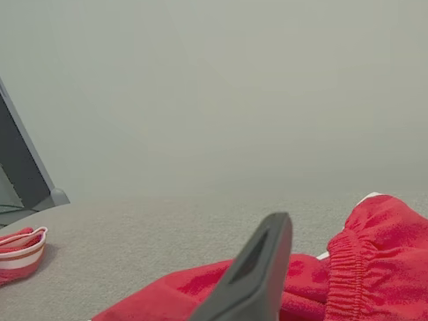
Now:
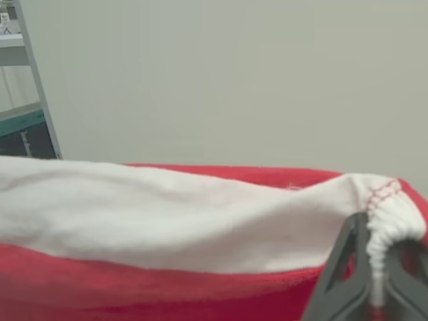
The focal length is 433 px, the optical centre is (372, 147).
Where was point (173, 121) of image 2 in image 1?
[119, 20]
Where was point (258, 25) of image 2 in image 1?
out of view
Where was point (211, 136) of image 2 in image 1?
[163, 26]
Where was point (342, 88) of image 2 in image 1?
out of view
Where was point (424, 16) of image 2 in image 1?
out of view
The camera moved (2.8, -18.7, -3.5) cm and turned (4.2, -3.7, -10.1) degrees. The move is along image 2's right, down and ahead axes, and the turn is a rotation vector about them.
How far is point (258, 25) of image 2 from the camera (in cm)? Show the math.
Same point in image 1: out of view, so can't triangulate
Depth ≈ 70.6 cm
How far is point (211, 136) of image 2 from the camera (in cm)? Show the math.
Same point in image 1: (163, 26)
Lens distortion: small
Corrected for the turn = (163, 26) rotated by (-4.2, 3.7, 10.1) degrees = (220, 32)
Shift in y = 32 − 136 = -104 px
Pixels from centre = 32 − 147 = -115 px
Depth = (focal length × move down − pixels from centre × move ahead) ÷ shift = (433 × (-18.7) − (-115) × (-3.5)) ÷ (-104) = (-8097.1 − 402.5) ÷ (-104) = -8499.6 ÷ (-104) = 81.7 cm
